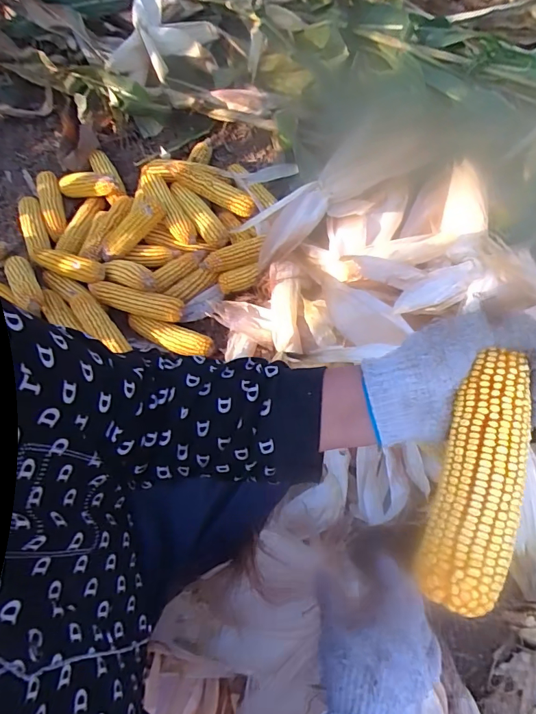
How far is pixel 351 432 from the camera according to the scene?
36.1 cm

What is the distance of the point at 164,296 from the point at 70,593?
717 mm

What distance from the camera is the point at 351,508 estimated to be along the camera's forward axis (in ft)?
2.612

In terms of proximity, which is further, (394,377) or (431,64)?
(431,64)

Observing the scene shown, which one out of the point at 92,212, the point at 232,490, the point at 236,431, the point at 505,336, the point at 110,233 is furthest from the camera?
the point at 92,212

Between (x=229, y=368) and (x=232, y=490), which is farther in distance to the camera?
(x=232, y=490)

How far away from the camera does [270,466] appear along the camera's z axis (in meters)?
0.371

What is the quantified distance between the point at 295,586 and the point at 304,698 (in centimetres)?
9.9

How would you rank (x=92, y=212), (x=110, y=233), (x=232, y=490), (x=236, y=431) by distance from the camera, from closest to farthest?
(x=236, y=431) < (x=232, y=490) < (x=110, y=233) < (x=92, y=212)

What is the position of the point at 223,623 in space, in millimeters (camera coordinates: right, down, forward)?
(-50, 305, 514)

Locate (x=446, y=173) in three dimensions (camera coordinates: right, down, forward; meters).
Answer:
(0.310, -0.319, 0.784)

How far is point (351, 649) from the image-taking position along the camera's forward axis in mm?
385

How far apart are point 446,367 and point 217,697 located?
59.6 cm

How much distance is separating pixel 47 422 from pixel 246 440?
5.88 inches

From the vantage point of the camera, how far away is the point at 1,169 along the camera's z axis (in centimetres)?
121.7

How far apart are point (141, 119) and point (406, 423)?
3.926 feet

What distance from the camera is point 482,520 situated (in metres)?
0.305

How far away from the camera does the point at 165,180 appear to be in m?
1.072

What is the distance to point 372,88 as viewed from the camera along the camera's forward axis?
107.5cm

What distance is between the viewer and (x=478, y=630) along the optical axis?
0.747 m

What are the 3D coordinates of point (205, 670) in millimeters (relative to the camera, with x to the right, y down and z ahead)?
(-82, 416, 597)

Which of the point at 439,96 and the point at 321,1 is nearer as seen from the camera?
the point at 439,96

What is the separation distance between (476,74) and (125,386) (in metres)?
1.061
